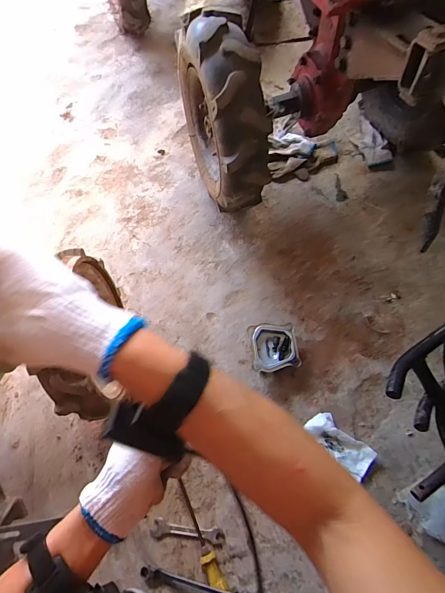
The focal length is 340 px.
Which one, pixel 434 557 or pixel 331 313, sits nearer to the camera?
pixel 434 557

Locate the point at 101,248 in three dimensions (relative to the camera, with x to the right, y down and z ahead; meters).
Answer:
(-0.360, -0.143, 0.984)

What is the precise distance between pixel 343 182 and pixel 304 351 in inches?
23.27

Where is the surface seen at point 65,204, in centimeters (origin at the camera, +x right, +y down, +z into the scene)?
(-50.7, -29.6, 107.3)

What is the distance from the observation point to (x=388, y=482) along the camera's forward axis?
67.1 cm

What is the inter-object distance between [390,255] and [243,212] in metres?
0.460

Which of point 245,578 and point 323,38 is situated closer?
point 245,578

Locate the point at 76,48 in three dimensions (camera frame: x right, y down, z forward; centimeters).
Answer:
(-64.3, -109.0, 147.7)

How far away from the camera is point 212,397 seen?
0.256m

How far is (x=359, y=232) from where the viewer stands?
1.025 m

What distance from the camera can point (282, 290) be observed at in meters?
0.933

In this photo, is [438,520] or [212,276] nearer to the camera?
[438,520]

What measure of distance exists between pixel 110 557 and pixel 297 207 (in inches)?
39.68

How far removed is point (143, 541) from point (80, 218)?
0.887 m

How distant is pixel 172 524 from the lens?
66.1 cm

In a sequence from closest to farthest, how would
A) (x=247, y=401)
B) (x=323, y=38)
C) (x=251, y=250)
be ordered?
(x=247, y=401) → (x=323, y=38) → (x=251, y=250)

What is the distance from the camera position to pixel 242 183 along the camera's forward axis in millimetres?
765

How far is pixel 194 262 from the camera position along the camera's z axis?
0.973m

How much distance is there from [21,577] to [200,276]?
2.410ft

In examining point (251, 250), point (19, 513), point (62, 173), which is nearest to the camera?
point (19, 513)

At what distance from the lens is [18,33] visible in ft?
4.973

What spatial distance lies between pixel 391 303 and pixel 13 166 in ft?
4.141

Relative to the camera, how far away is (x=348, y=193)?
1.084 m
